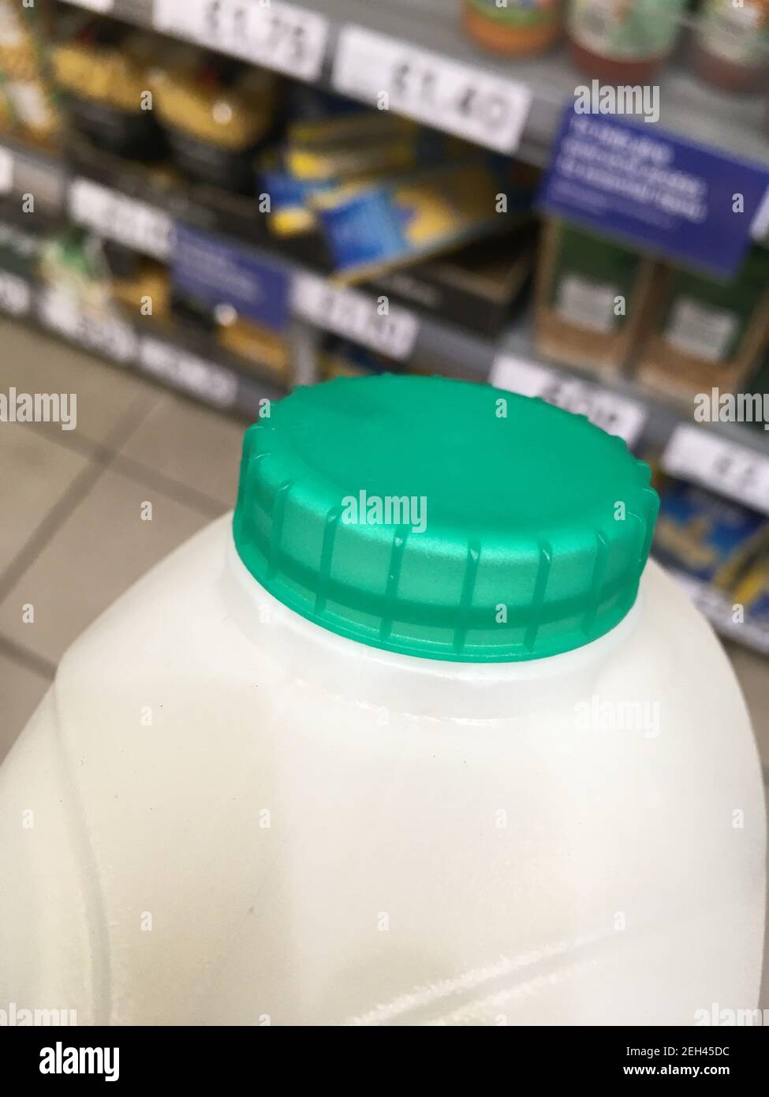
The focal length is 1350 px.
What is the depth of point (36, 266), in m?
1.052
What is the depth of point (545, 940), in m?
0.459
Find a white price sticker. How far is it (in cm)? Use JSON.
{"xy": [432, 87], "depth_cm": 71.5}
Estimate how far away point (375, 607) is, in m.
0.453
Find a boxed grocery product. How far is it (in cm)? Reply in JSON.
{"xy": [415, 214], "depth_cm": 81.9}
